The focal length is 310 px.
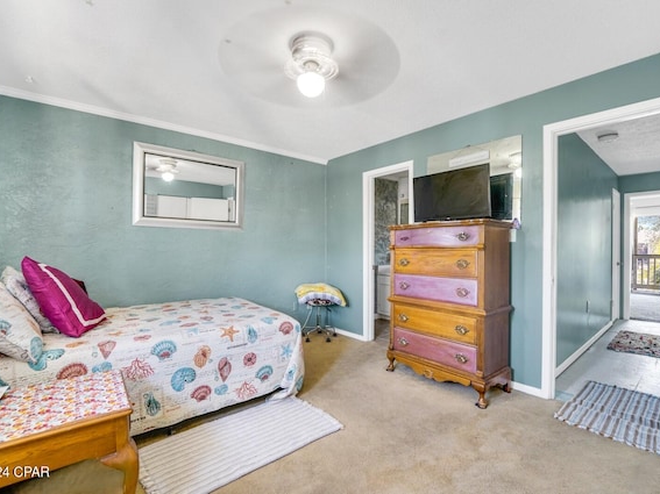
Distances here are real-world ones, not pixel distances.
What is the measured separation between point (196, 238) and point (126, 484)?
2.52 m

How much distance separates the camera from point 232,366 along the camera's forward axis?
7.31 ft

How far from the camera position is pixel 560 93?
2.38 metres

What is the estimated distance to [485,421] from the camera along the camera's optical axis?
2.13 m

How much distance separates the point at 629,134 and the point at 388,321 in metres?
3.78

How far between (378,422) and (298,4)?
256 cm

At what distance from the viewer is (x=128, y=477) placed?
1.29 meters

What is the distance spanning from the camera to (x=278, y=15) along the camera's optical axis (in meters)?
1.71

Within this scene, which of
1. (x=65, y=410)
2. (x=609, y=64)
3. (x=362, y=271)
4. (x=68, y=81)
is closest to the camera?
(x=65, y=410)

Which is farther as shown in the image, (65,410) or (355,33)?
(355,33)

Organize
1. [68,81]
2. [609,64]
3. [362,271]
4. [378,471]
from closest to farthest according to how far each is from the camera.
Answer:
1. [378,471]
2. [609,64]
3. [68,81]
4. [362,271]

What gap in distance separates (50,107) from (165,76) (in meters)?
1.25

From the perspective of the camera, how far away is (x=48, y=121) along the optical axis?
109 inches

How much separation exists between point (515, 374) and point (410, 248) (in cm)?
140

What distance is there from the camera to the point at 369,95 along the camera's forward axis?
2594mm

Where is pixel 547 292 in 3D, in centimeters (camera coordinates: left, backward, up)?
(-175, -245, -36)

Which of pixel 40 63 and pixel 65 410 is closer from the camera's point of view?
pixel 65 410

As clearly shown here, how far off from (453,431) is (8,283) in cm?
291

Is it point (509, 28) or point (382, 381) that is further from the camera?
point (382, 381)

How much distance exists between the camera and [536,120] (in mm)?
2517

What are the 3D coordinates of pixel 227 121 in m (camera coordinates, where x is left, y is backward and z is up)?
(1.03, -3.20, 1.27)

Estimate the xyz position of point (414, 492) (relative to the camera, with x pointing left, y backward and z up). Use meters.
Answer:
(-0.42, -1.52, -1.20)

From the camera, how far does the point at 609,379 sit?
111 inches
